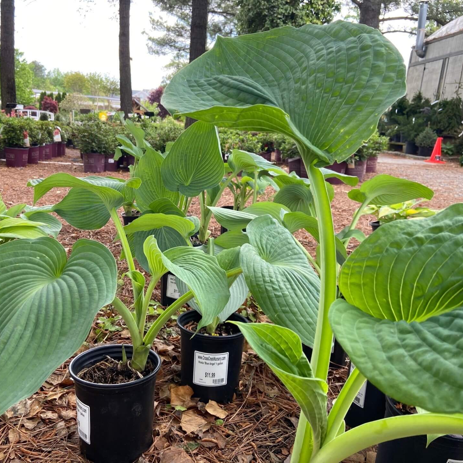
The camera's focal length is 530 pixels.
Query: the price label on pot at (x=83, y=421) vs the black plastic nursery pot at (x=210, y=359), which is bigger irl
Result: black plastic nursery pot
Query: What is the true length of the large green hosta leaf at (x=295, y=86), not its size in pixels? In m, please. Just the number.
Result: 0.279
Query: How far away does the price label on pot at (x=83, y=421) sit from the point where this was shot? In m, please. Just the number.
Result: 0.815
